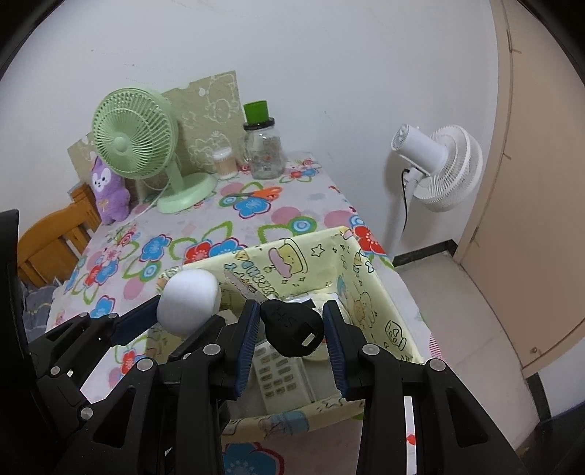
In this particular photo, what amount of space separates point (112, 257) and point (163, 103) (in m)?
0.348

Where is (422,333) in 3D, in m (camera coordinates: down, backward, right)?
(0.095, -0.214, 0.151)

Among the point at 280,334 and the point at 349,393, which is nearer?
the point at 349,393

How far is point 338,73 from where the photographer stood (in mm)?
469

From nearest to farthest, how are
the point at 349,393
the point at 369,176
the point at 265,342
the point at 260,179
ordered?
the point at 349,393
the point at 265,342
the point at 260,179
the point at 369,176

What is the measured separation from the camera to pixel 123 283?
33.3 centimetres

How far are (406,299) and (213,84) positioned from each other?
2.051 ft

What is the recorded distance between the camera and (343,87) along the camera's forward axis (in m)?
0.500

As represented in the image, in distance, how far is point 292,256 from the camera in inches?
8.54

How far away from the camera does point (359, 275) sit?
18.4 centimetres

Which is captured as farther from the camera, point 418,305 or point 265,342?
point 418,305

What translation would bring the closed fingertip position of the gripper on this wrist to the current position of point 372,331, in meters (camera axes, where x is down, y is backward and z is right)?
(0.032, -0.043, 0.068)

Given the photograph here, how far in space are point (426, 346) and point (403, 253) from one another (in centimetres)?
101.3

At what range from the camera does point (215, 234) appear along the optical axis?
15.42 inches

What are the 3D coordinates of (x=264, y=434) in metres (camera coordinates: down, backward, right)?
(0.107, -0.098, -0.015)

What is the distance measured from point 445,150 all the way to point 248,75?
0.571 metres

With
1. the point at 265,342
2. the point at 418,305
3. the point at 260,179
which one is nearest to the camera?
the point at 265,342

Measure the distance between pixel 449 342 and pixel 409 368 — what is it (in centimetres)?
110.4

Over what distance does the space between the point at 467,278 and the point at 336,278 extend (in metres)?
1.257

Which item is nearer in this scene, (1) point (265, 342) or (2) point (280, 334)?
(2) point (280, 334)

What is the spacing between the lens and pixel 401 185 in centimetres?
76.3

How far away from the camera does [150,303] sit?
0.134 meters

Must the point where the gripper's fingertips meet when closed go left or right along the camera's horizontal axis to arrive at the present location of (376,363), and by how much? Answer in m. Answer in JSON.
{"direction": "right", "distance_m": 0.029}

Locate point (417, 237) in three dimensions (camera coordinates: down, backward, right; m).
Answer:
(-0.066, -1.035, 0.656)

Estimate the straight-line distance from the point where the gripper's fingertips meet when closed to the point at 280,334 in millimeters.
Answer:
19

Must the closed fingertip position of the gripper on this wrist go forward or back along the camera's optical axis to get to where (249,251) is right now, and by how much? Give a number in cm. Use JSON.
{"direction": "forward", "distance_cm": 7.6}

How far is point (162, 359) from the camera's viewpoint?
148 mm
